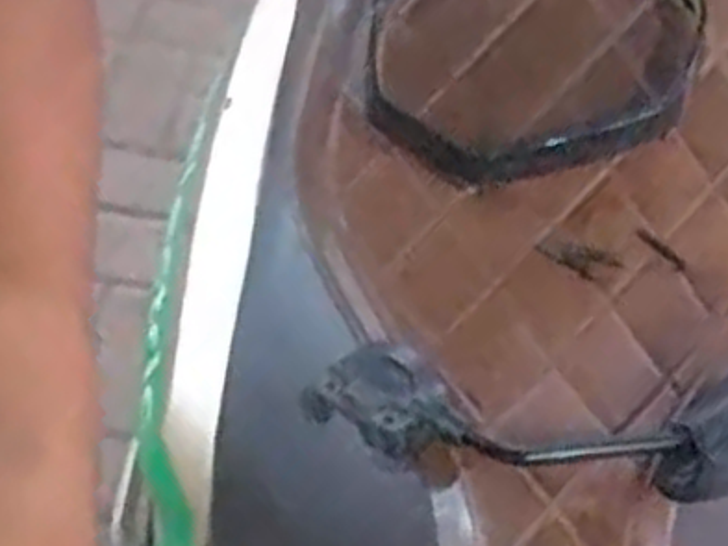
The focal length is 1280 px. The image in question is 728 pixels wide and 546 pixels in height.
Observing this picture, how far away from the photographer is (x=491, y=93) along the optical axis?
2.329 ft

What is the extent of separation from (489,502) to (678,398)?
11.8 centimetres

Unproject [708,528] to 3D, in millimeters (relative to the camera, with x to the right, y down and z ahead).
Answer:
(163, 121, 598)

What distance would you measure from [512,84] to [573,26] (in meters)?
0.047

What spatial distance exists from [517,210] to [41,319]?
0.425 metres

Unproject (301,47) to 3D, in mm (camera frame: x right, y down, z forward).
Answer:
(-36, -130, 738)

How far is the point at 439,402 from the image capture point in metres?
0.576

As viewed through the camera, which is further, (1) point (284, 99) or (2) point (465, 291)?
(1) point (284, 99)

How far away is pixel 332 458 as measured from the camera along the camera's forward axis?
63.8 cm

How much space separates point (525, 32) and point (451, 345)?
187 mm

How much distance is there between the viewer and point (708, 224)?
26.73 inches

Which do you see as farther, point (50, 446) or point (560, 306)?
point (560, 306)

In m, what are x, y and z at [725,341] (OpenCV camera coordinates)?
(0.186, 0.035, 0.651)

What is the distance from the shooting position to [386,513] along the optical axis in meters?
0.615

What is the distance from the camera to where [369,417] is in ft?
1.900

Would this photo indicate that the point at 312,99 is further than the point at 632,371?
Yes

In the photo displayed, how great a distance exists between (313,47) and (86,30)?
367 millimetres

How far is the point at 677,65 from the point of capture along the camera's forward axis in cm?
70.5

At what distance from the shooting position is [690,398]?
63.0 centimetres

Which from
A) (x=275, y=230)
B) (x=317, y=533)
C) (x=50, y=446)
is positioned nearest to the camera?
(x=50, y=446)

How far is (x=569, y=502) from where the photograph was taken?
558mm

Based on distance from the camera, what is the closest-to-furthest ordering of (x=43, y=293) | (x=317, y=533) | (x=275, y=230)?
1. (x=43, y=293)
2. (x=317, y=533)
3. (x=275, y=230)
